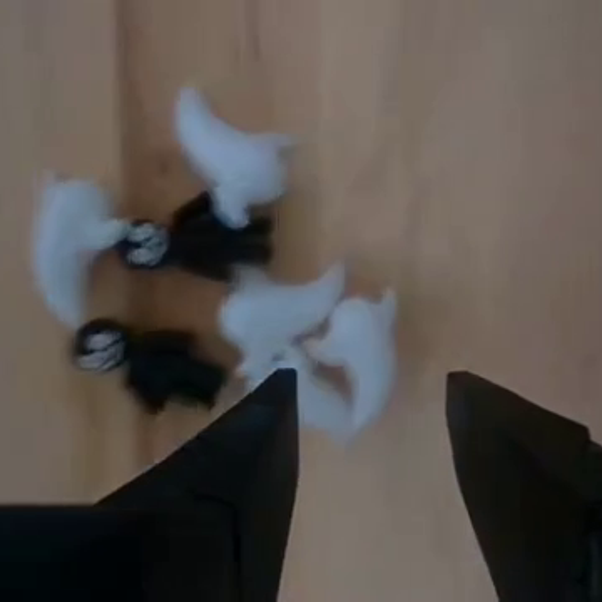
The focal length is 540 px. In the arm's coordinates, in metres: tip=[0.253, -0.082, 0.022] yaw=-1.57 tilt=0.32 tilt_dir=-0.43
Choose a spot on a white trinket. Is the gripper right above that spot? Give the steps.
White trinket: pixel (357, 350)
Spot straight below the gripper: (362, 376)
Gap right in the picture ≈ -0.002 m
Gap up in the picture ≈ 0.006 m
Picture right, in the arm's axes = (cos(yaw), sin(yaw)) = (cos(-1.57), sin(-1.57)) = (0.001, -1.000)
Picture up, in the arm's axes = (-sin(yaw), cos(yaw)) = (1.000, 0.001)
Move = gap right · picture right + gap up · picture up = -0.002 · (0.001, -1.000) + 0.006 · (1.000, 0.001) = (0.006, 0.002) m
Target = tip + move = (0.253, -0.082) + (0.006, 0.002) = (0.259, -0.080) m
Length of the move = √(0.006² + 0.002²) = 0.006 m
Lined up (within 0.02 m)? 0.006 < 0.02, so yes
